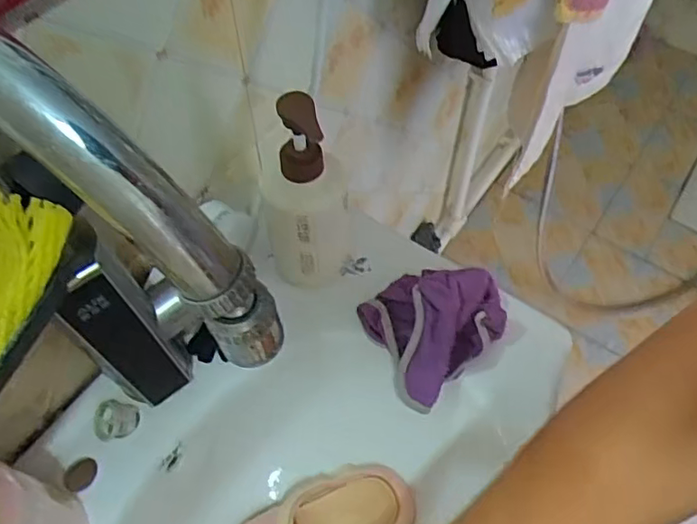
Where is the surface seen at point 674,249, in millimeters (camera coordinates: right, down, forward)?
(870, -32, 1579)

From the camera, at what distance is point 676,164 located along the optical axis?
176.2 cm

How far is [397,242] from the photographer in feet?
1.983

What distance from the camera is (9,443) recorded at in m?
0.480

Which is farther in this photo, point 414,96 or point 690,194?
point 690,194

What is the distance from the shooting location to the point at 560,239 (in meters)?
1.608

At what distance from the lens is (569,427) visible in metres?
0.314

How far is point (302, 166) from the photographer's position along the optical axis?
469mm

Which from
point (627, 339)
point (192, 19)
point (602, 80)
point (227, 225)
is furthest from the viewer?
point (627, 339)

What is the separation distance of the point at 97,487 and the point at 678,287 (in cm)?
145.4

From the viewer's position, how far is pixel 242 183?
57.1 cm

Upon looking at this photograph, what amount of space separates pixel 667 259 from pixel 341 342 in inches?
51.33

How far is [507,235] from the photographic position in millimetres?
1502

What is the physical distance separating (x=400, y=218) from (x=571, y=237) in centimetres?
65.4

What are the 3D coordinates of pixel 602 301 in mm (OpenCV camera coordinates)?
(617, 95, 1437)

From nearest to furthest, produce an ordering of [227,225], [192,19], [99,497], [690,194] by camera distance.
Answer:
[192,19]
[99,497]
[227,225]
[690,194]

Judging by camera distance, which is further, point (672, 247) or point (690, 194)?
point (690, 194)

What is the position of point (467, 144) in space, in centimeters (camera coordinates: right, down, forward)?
(24.0, -23.8, 119.7)

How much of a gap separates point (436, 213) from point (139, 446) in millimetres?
879

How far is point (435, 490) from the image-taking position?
1.805ft

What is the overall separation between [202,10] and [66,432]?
0.357 m

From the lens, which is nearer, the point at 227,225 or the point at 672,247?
the point at 227,225

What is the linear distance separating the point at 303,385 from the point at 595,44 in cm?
55.1
